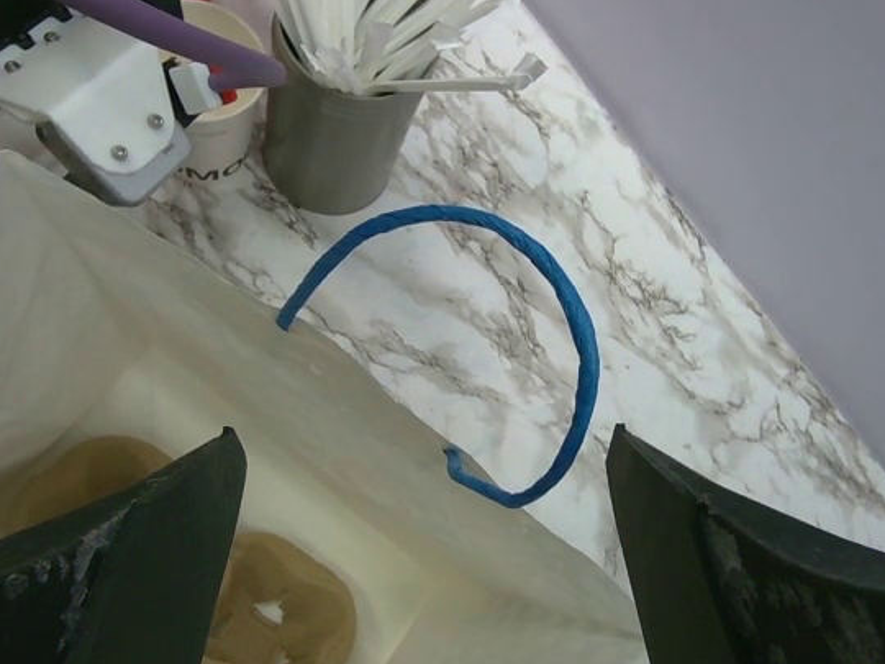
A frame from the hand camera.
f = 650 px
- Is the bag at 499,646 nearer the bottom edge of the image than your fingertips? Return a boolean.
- true
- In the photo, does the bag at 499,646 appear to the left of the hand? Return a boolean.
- false
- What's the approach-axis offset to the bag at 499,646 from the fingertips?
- 0.018 metres
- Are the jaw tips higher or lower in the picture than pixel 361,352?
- lower
